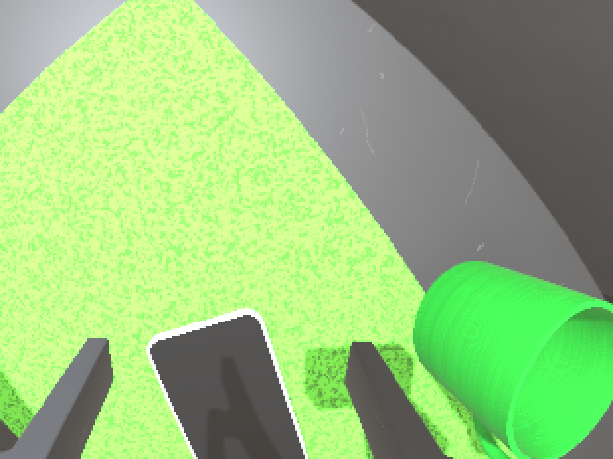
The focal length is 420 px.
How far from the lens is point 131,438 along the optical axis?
0.239 meters

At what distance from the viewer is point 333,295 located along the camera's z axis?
0.832 ft

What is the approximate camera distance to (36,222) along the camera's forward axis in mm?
214

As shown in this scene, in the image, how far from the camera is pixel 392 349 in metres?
0.266

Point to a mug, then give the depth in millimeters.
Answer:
(497,347), 181 millimeters

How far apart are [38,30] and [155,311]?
19.5 cm

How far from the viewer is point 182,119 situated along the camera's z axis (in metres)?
0.226

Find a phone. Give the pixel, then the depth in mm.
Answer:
[234,410], 241 mm

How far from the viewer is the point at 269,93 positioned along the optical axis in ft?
0.768

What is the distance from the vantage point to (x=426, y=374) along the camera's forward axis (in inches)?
10.76

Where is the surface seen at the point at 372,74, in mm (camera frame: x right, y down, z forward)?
(44, -95, 245)

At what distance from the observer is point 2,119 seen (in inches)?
7.98

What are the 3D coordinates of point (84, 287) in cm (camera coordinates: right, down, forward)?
(-13.3, 3.6, 22.4)

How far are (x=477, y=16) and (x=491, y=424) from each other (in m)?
0.515
